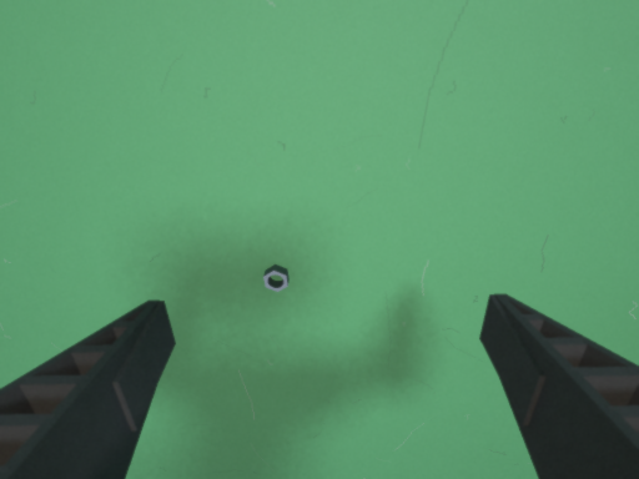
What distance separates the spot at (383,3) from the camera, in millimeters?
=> 116
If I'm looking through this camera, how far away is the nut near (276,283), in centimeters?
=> 16.8
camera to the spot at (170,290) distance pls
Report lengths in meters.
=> 0.176
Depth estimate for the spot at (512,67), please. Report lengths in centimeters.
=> 12.3
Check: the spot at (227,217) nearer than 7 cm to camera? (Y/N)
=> N
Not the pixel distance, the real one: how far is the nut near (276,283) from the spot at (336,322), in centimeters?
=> 3.5
